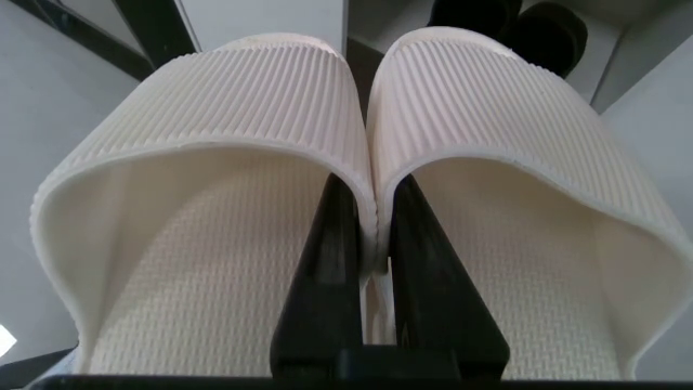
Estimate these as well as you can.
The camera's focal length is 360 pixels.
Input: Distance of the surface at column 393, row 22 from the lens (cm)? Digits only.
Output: 50.7
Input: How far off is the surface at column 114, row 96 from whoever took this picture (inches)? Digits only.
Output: 34.5
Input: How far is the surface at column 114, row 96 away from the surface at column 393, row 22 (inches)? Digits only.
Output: 29.2
